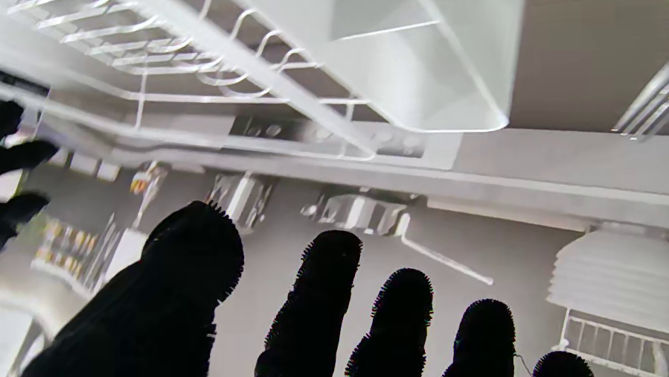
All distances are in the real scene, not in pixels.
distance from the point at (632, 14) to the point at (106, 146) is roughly nine hundred ninety-four millimetres
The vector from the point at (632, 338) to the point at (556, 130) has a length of two hundred nine millimetres.
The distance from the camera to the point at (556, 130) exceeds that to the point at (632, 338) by one hundred two millimetres.
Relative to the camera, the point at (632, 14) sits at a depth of two hundred thirty-two millimetres.
